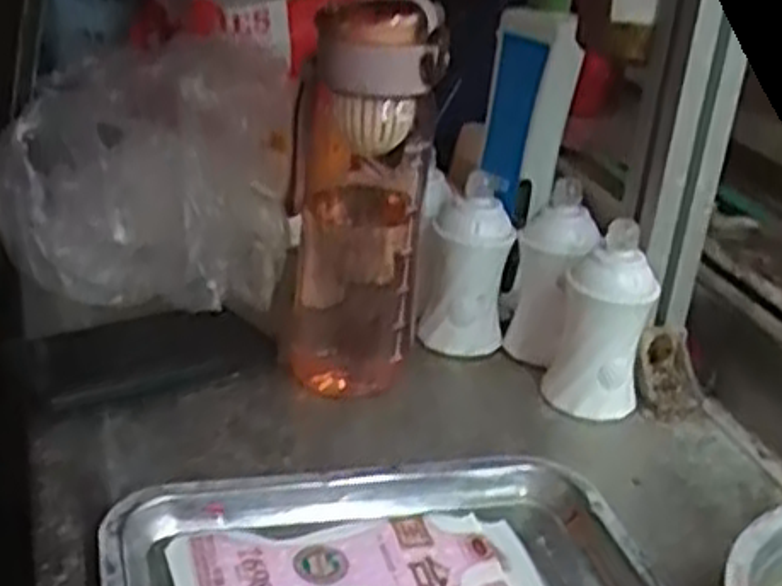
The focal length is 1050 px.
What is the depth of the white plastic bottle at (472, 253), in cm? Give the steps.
Opposite edges: (483, 170), (456, 358)
Physical size ≈ 12.7 cm
Apparent size = sqrt((483 - 456)^2 + (358 - 170)^2) = 190 px
Depth = focal length * physical size / apparent size = 1050 * 12.7 / 190 = 70.2 cm
